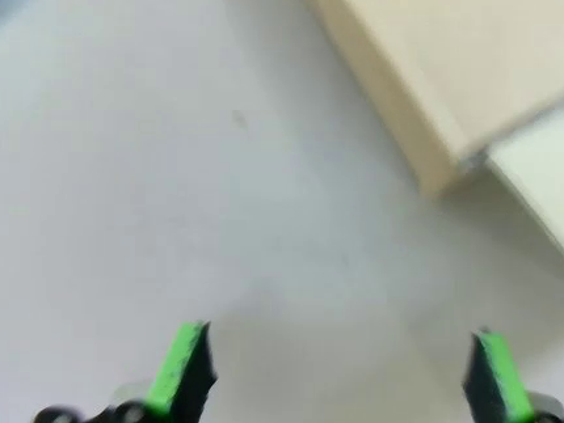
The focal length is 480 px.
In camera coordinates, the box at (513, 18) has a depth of 0.123 meters.
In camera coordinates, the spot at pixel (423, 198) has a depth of 0.227 meters.
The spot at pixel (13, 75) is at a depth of 0.279 meters.
